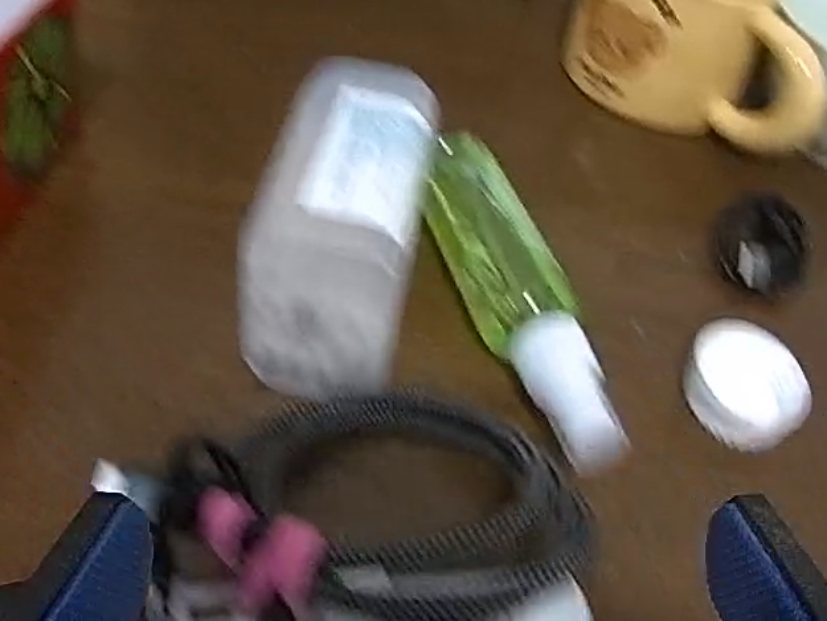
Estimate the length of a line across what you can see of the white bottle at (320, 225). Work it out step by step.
Physical size: about 4.2 cm
Edge pixels: (250, 210), (417, 246)
Size in pixels = sqrt((417 - 250)^2 + (246 - 210)^2) = 171 px
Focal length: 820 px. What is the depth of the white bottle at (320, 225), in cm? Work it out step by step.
Distance from the camera = focal length * physical size / size in pixels = 820 * 4.2 / 171 = 20.1 cm
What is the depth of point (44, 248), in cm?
25.3
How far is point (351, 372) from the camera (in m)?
0.215
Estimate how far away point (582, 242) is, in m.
0.303
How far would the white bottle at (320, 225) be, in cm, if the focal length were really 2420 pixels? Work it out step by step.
Distance from the camera = focal length * physical size / size in pixels = 2420 * 4.2 / 171 = 59.4 cm
